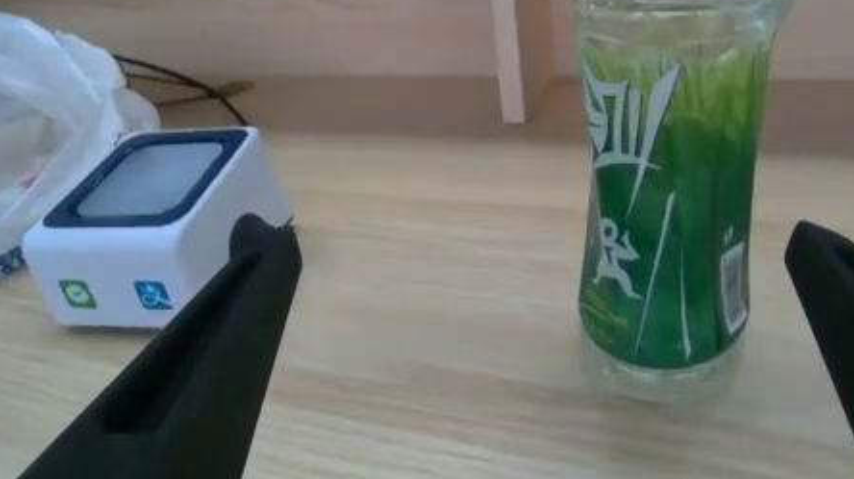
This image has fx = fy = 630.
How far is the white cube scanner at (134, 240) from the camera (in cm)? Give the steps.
Actual size: about 14.7 cm
Opposite edges: (50, 311), (260, 136)
Size in the image = sqrt((260 - 50)^2 + (311 - 136)^2) = 273 px
Distance from the camera = focal length * actual size / size in the image = 630 * 14.7 / 273 = 33.9 cm
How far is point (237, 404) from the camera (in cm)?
9.1
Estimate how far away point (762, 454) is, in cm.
24.0
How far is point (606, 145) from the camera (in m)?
0.213
